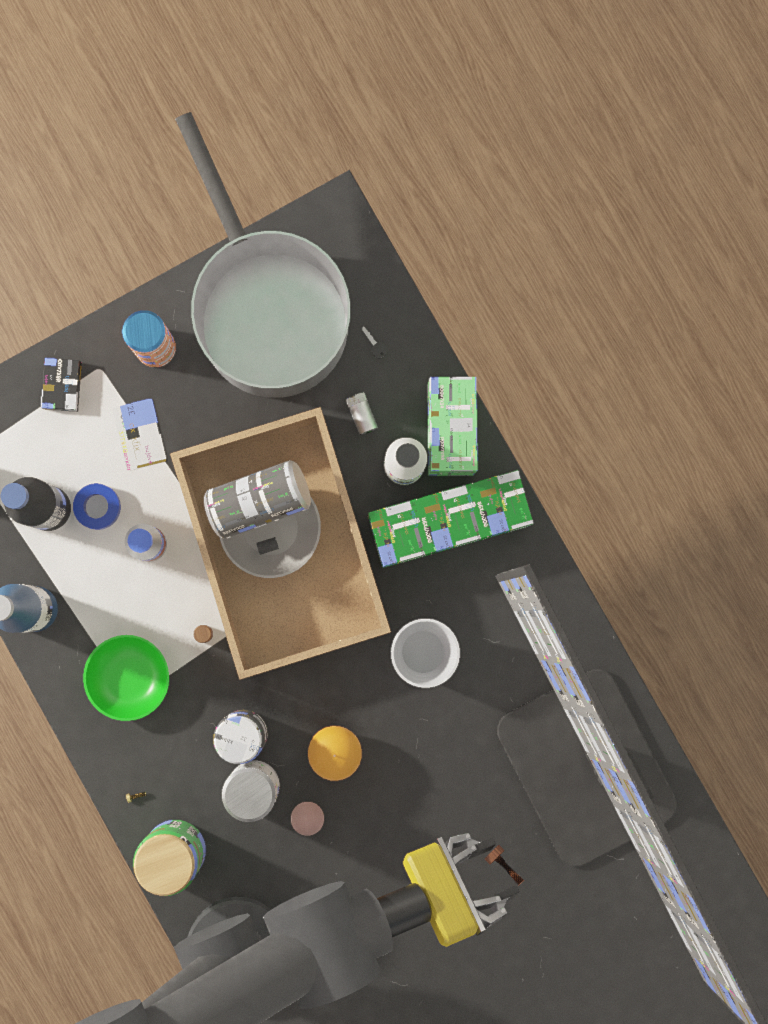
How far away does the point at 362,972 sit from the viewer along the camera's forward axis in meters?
1.865

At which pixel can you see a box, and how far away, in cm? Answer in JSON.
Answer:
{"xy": [452, 426], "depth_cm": 217.6}

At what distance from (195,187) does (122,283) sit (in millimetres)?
218

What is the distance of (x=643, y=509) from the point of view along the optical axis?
10.001 ft

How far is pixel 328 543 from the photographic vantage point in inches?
88.01

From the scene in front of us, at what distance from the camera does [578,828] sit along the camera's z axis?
7.256 feet

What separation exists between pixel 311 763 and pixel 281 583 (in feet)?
0.781

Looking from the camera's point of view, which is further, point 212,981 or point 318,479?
point 318,479

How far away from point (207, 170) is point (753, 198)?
1313 millimetres

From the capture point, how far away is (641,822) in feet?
6.081

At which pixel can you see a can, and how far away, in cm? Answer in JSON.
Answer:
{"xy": [149, 338], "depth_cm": 211.6}

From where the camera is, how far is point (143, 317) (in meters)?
2.118

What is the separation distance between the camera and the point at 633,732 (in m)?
2.221

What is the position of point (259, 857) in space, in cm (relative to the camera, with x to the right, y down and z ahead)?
(-16.2, 44.9, 221.1)

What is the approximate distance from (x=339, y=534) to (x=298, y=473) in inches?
5.03

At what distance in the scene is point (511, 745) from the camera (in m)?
2.217

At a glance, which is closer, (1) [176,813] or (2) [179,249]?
(1) [176,813]

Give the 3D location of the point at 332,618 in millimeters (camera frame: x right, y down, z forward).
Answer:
(-67, 139, 2230)

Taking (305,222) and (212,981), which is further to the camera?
(305,222)
